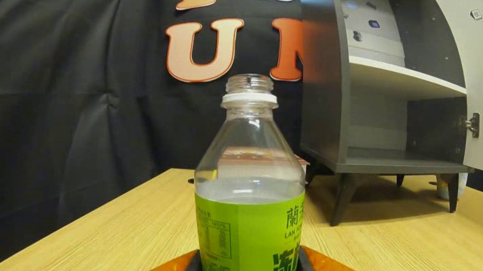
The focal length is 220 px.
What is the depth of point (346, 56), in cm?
29.3
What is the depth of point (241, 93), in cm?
11.5
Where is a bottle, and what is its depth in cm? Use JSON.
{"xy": [249, 214], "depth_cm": 9.3}
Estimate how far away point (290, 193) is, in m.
0.102
